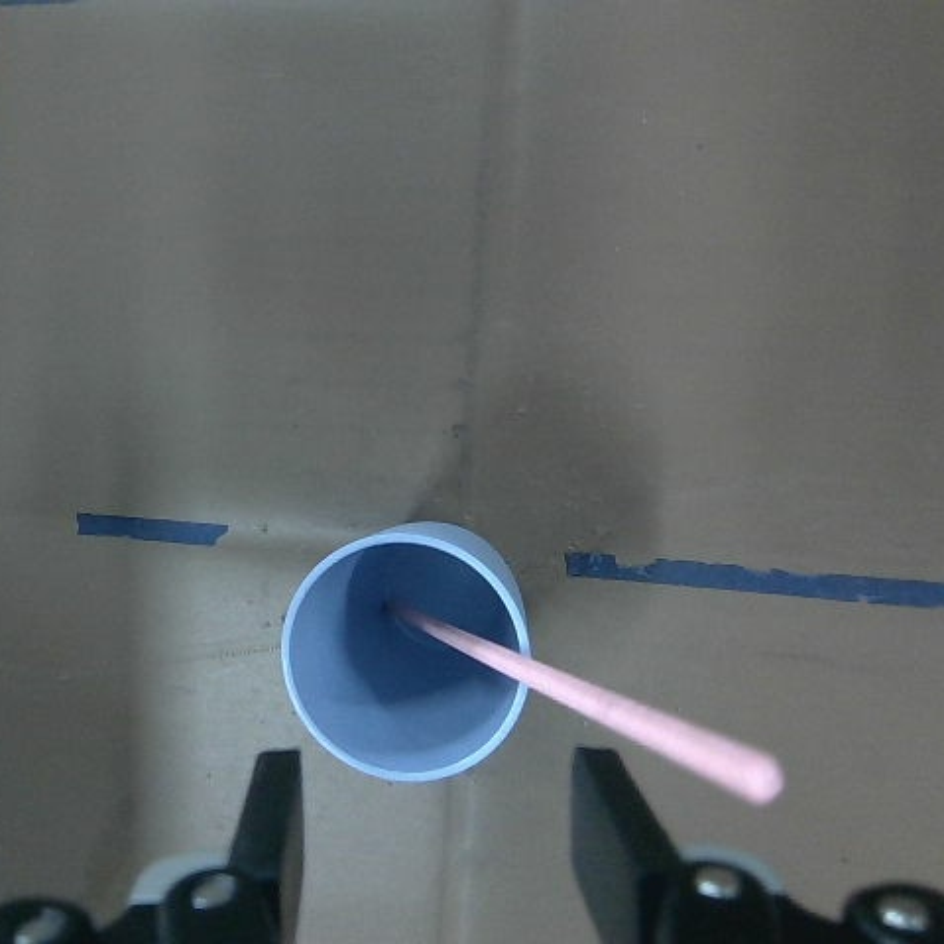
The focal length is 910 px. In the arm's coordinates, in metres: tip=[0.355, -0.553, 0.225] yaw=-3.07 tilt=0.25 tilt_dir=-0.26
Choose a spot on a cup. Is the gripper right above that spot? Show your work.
Cup: at (400, 707)
Where the gripper would land: (500, 658)
Offset right in the picture ≈ -0.042 m
Offset up in the picture ≈ -0.030 m
Picture right, in the arm's axes = (cos(yaw), sin(yaw)) = (cos(-3.07), sin(-3.07)) = (-0.997, -0.072)
Picture up, in the arm's axes = (-sin(yaw), cos(yaw)) = (0.072, -0.997)
Move = offset right · picture right + offset up · picture up = -0.042 · (-0.997, -0.072) + (-0.030) · (0.072, -0.997) = (0.040, 0.033) m
Goal = tip + move = (0.355, -0.553) + (0.040, 0.033) = (0.395, -0.520) m
Length of the move = √(0.040² + 0.033²) = 0.052 m
Lined up (within 0.02 m)? 0.052 ≥ 0.02, so no
